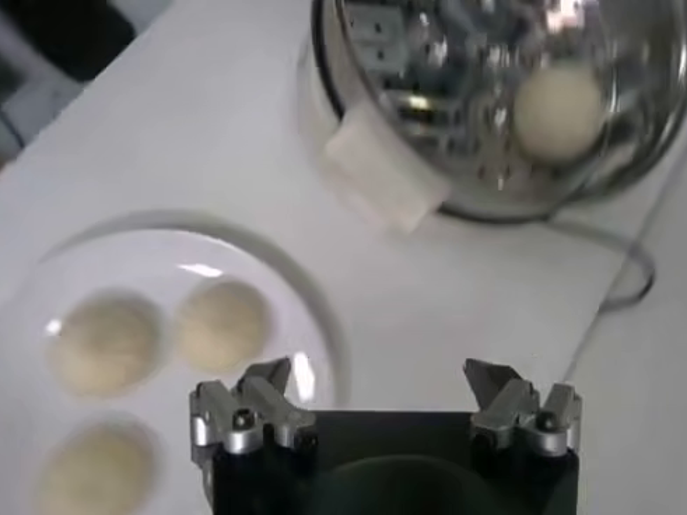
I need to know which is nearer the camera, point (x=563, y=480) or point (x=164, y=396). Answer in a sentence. Between point (x=164, y=396) and point (x=563, y=480), the nearer to the camera turns out to be point (x=563, y=480).
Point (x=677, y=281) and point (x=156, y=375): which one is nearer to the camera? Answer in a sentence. Depth-wise, of point (x=677, y=281) and point (x=156, y=375), the nearer is point (x=156, y=375).
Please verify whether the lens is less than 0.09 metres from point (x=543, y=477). no
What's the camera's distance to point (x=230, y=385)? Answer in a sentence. The estimated depth of point (x=230, y=385) from the camera is 0.415 metres.
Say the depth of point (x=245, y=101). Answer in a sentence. Along the camera's viewing axis, point (x=245, y=101) is 0.449 metres out.
